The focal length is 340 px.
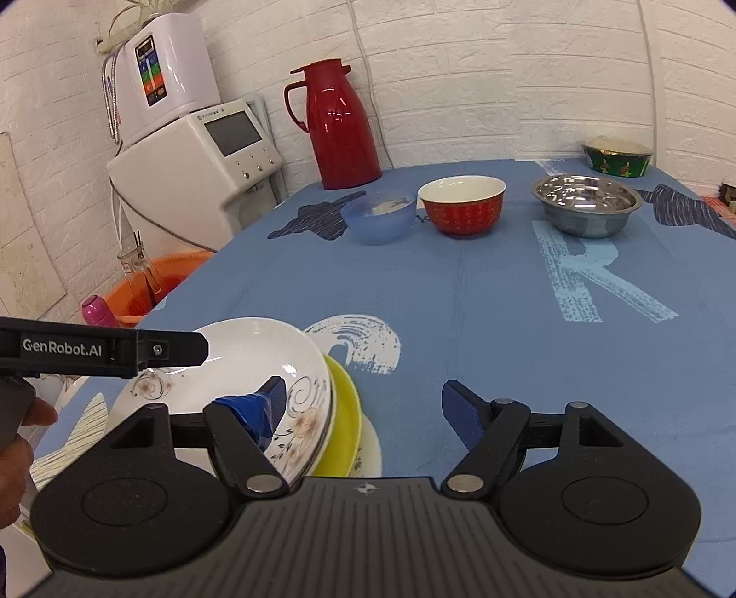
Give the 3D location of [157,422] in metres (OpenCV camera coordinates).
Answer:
(-0.054, 0.031, 0.072)

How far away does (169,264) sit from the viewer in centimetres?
84.1

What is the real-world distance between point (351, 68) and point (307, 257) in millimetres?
532

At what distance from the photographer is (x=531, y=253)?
0.339 m

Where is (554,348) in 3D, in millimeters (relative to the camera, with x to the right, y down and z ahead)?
(138, 36, 227)

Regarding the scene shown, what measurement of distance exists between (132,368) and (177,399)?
14.4 cm

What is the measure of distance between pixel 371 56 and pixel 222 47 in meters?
0.433

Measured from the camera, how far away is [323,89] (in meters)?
0.632

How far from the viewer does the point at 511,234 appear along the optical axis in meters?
0.385

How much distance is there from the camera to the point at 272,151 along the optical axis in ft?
2.657

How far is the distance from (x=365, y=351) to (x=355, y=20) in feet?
2.467

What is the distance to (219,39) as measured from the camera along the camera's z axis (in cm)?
67.7

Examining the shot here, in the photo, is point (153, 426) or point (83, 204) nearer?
point (153, 426)

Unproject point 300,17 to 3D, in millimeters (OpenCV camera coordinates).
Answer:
(-163, -684, 611)

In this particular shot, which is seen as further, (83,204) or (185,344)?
(83,204)

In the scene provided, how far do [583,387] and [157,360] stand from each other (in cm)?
25.2

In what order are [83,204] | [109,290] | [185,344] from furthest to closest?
1. [109,290]
2. [83,204]
3. [185,344]

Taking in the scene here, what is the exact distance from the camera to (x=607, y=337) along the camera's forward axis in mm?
218

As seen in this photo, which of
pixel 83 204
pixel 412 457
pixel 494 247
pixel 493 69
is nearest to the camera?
pixel 412 457

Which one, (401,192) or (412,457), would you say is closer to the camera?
(412,457)

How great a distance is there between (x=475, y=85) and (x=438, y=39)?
5.29 inches

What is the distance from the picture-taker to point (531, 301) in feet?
0.907

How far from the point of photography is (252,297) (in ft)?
1.295
